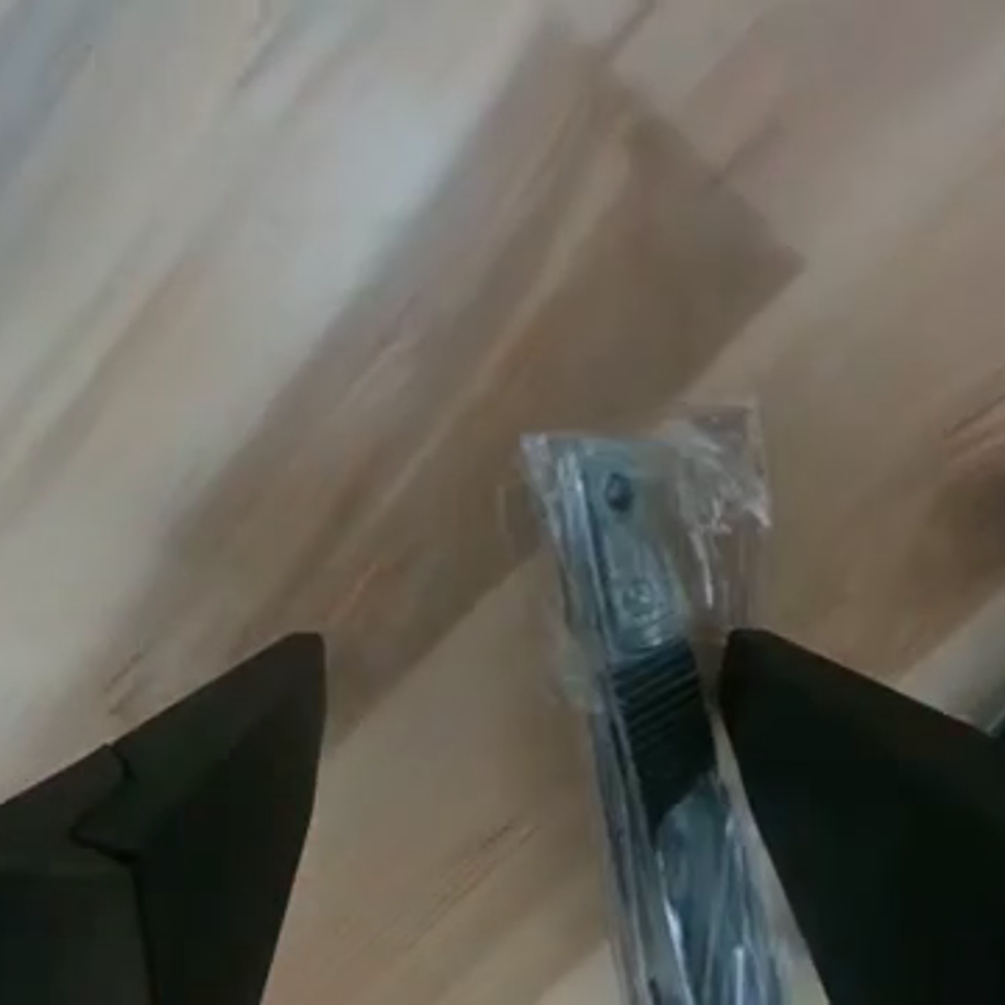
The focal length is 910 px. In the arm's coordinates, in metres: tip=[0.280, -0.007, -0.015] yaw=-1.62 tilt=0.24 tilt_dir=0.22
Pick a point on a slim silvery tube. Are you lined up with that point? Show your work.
Slim silvery tube: at (637, 604)
Where the gripper would land: (542, 665)
Error right in the image ≈ 0.011 m
Error up in the image ≈ 0.009 m
Image right, in the arm's axes = (cos(yaw), sin(yaw)) = (cos(-1.62), sin(-1.62)) = (-0.049, -0.999)
Image up, in the arm's axes = (-sin(yaw), cos(yaw)) = (0.999, -0.049)
Move = error right × image right + error up × image up = 0.011 × (-0.049, -0.999) + 0.009 × (0.999, -0.049) = (0.008, -0.011) m
New position = tip + move = (0.280, -0.007) + (0.008, -0.011) = (0.288, -0.018) m
Length of the move = √(0.008² + (-0.011)²) = 0.014 m
Lined up (within 0.02 m)? 0.014 < 0.02, so yes
